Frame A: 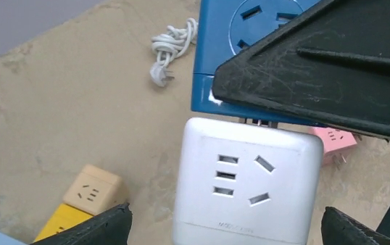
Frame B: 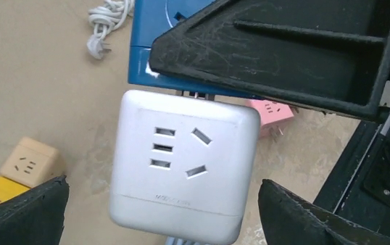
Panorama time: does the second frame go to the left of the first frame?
no
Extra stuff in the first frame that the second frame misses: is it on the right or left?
left
